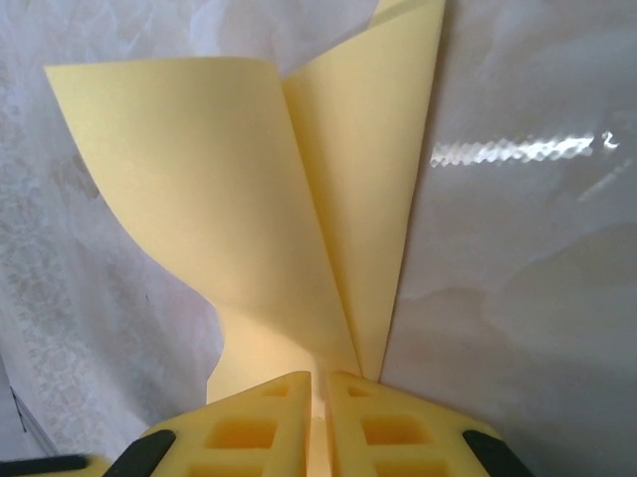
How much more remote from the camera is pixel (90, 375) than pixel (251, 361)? 0.136 metres
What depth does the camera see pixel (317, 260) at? 0.080 metres
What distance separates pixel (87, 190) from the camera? 0.168 metres
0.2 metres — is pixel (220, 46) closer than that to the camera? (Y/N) Y
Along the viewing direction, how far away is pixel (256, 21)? 0.081 metres
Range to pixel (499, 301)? 0.062 metres
